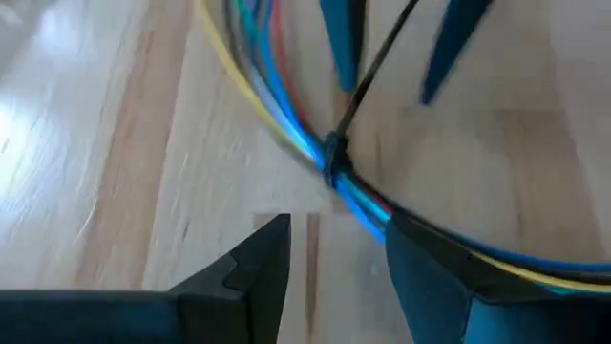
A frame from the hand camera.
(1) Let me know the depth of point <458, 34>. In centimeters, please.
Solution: Approximately 9.6 cm.
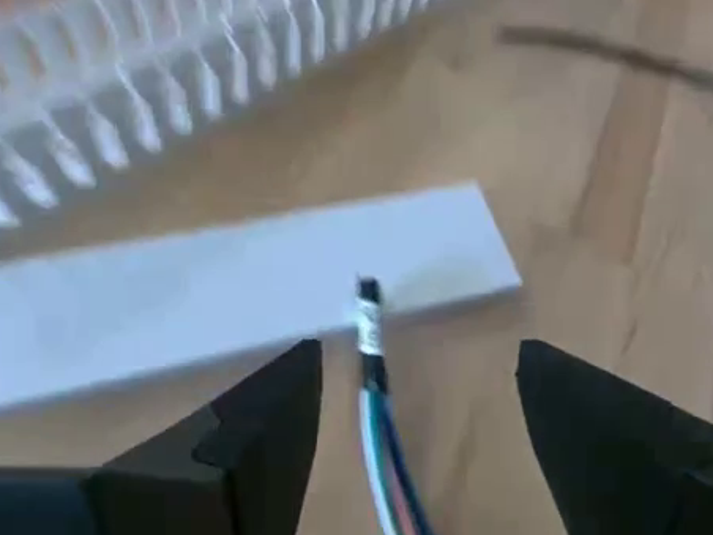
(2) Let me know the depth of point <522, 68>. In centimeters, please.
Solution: Approximately 28.8 cm.
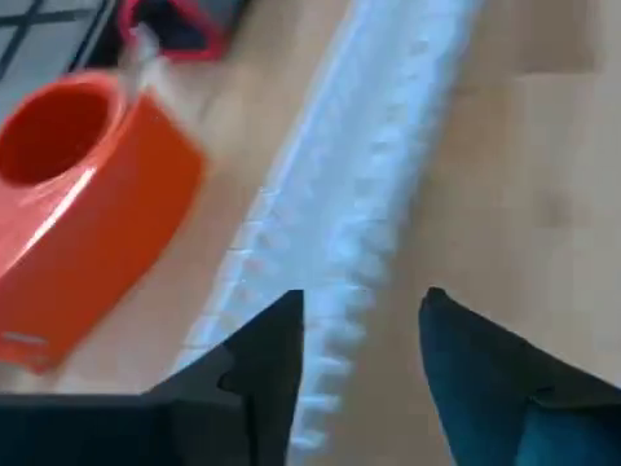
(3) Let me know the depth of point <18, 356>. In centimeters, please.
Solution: Approximately 20.7 cm.
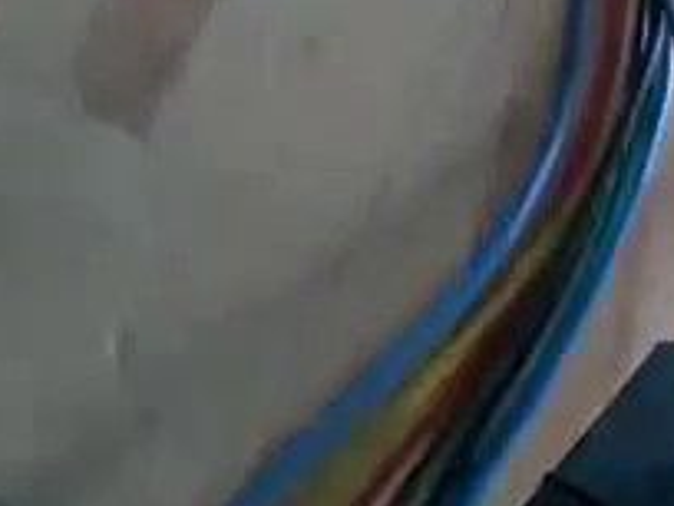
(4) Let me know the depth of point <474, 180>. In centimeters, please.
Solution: Approximately 15.0 cm.
